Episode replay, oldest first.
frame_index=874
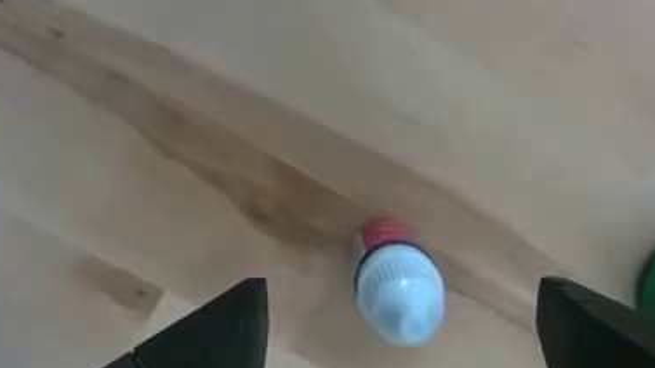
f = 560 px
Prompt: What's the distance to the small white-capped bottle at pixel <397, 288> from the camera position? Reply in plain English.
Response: Roughly 11 centimetres.

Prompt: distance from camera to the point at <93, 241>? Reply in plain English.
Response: 14 centimetres or so.

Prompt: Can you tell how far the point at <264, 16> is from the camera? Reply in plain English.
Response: I'd estimate 14 centimetres.

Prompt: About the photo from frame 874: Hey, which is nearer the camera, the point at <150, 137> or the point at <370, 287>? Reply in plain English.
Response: Going with the point at <370, 287>.

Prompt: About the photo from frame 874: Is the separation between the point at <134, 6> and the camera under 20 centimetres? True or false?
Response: true

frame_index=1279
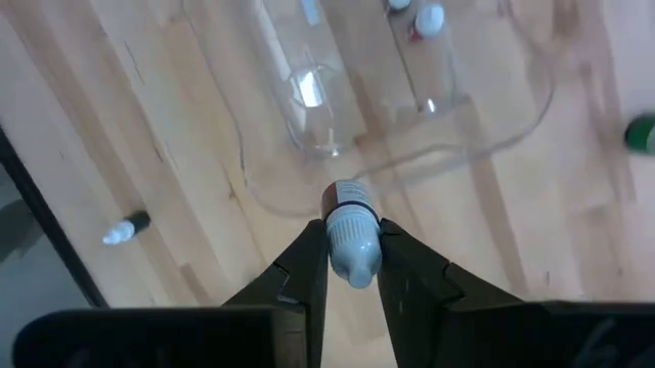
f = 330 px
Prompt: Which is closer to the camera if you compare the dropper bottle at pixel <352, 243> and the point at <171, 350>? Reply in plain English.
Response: The point at <171, 350> is in front.

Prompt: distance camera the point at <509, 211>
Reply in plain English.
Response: That's 28 centimetres.

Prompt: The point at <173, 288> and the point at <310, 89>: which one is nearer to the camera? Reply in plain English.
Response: The point at <310, 89> is nearer.

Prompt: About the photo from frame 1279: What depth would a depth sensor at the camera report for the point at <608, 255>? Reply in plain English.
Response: Estimated at 29 centimetres.

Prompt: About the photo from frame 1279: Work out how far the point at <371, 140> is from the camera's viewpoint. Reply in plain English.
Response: The depth is 28 centimetres.

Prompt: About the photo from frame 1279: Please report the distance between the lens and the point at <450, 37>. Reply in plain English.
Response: 25 centimetres.

